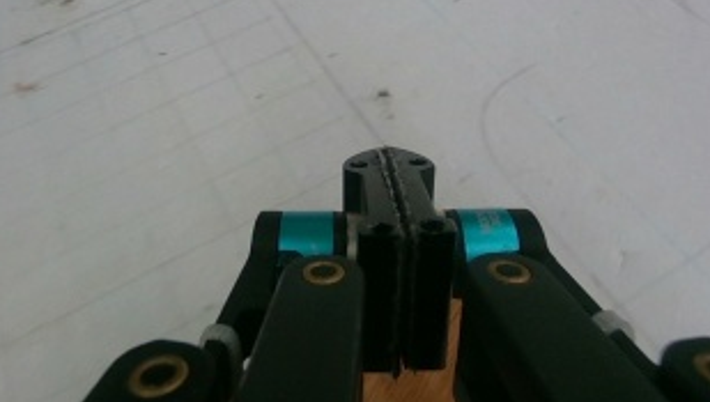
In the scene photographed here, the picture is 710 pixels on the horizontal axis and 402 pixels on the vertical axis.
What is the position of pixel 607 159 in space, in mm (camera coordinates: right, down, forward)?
(77, -13, 155)

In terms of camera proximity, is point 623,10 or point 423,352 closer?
point 423,352

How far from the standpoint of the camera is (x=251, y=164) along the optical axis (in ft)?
0.530

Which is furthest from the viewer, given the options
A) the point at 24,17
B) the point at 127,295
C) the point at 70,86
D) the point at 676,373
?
the point at 24,17

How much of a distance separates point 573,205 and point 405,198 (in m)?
0.088

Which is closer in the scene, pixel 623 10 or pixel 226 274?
pixel 226 274

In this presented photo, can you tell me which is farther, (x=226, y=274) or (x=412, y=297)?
(x=226, y=274)

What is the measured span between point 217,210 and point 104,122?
59 mm

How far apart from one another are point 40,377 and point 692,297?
17.3 cm

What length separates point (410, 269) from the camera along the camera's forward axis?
75mm

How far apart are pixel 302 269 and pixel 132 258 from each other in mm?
101

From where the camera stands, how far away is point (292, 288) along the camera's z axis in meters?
0.064

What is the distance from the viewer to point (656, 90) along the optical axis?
0.165m

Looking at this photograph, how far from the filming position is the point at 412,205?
0.255 feet

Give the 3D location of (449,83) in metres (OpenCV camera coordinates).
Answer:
(0.032, -0.041, 0.172)

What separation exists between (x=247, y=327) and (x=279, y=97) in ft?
0.393

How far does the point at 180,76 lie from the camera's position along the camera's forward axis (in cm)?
18.2

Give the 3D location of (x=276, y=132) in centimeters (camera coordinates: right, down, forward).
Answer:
(-2.6, -2.3, 16.7)

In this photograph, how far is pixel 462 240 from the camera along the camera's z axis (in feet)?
0.251

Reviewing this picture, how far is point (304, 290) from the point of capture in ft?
0.208

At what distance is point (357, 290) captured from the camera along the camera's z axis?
6.4 centimetres

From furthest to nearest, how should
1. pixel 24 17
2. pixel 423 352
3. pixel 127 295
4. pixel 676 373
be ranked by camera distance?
pixel 24 17, pixel 127 295, pixel 423 352, pixel 676 373

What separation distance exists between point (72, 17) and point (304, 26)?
0.334ft
